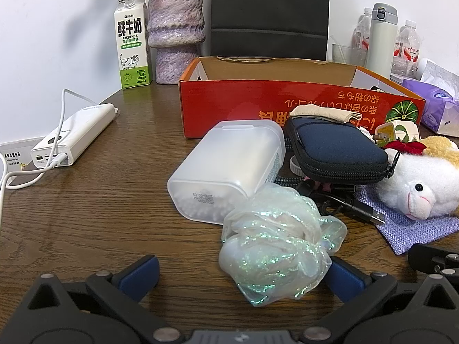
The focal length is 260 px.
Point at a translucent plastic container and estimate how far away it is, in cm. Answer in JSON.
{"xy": [240, 155], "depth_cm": 17.6}
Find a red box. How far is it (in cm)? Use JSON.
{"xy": [219, 88], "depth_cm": 26.2}
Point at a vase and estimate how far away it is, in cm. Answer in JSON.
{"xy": [176, 21], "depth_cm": 43.6}
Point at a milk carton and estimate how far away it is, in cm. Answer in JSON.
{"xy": [130, 14], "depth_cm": 43.6}
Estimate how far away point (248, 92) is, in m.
0.266
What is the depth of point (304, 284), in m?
0.117
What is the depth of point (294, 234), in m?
0.123
